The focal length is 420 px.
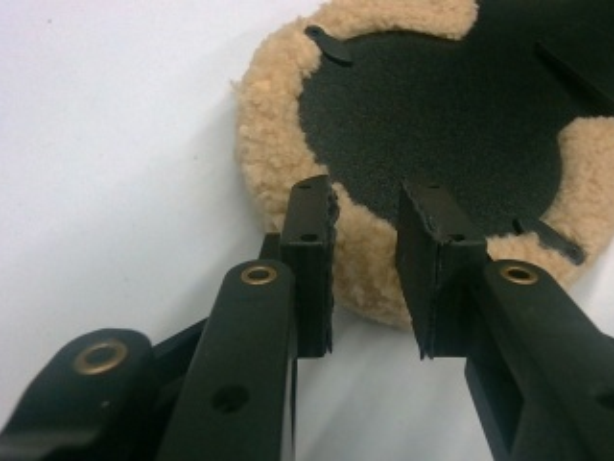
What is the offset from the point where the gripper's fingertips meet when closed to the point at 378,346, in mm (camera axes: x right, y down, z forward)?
(9, 40, 18)

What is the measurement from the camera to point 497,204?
0.398 feet

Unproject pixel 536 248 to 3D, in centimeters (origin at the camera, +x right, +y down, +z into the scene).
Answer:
(6.3, 0.5, 10.9)

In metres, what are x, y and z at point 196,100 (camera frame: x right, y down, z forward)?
(-0.042, -0.050, 0.165)

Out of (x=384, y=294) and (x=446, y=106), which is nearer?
(x=384, y=294)

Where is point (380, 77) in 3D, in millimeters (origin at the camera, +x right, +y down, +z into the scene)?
(27, -56, 152)

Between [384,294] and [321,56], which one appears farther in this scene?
[321,56]

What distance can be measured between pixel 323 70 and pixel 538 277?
0.110 m

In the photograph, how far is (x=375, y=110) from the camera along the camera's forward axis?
14.2 centimetres

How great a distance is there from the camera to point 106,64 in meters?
0.169

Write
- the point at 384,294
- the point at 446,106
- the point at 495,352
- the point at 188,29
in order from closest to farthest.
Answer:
the point at 495,352, the point at 384,294, the point at 446,106, the point at 188,29

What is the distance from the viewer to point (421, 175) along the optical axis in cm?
12.7

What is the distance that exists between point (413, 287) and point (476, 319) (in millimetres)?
18

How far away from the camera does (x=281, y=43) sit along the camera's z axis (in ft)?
0.505

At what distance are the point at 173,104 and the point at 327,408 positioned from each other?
4.80 inches

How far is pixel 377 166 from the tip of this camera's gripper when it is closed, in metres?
0.028

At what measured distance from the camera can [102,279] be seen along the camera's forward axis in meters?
0.127

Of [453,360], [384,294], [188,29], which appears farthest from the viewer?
[188,29]

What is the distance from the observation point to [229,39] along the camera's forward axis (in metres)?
0.185

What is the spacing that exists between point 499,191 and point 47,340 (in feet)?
0.447

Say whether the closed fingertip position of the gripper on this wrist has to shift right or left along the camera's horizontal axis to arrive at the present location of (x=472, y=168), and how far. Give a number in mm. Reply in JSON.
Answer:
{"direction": "right", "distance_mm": 40}

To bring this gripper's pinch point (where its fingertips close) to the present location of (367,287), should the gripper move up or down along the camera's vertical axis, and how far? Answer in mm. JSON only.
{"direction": "down", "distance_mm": 19}

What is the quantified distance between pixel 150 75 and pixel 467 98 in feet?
0.401

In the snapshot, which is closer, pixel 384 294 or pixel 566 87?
pixel 384 294

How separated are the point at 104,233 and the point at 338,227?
0.075 metres

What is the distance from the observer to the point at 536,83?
0.508 ft

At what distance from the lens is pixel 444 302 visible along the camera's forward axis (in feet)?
0.265
